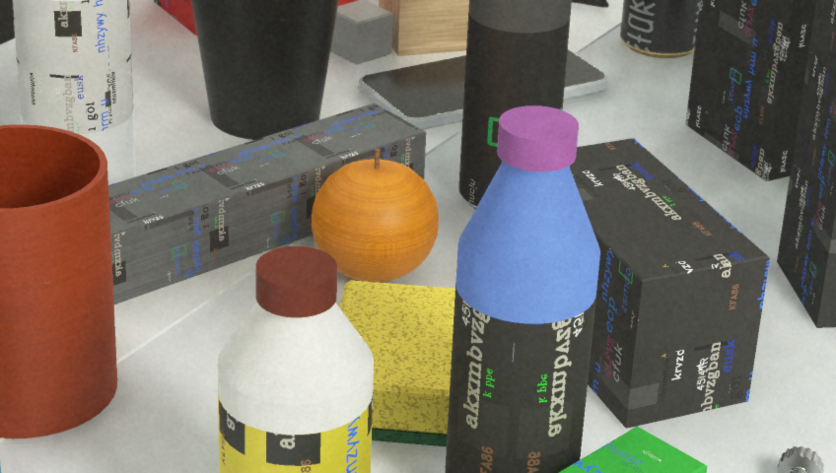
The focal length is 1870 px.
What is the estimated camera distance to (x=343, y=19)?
45.90 inches

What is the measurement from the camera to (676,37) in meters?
1.194

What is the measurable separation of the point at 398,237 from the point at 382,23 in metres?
0.293

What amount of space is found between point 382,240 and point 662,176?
13.9 centimetres

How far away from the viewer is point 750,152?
106.4cm

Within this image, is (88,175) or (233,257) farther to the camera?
(233,257)

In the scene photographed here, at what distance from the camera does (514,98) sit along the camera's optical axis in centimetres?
96.9

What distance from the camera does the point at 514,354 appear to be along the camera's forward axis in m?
0.720

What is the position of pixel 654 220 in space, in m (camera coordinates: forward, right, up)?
(0.848, 0.107, 0.007)

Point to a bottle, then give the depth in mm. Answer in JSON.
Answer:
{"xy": [523, 306], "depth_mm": 709}

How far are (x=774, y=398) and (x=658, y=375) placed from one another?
0.226ft

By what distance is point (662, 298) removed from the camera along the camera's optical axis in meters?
0.810

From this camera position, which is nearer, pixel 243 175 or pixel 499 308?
pixel 499 308

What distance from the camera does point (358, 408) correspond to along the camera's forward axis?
0.697 meters

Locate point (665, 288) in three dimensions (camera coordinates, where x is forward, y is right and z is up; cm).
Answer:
(80.8, 10.7, -2.2)

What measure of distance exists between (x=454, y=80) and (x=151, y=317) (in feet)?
1.018

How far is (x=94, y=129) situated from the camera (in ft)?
3.228

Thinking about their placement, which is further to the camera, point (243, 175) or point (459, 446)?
point (243, 175)
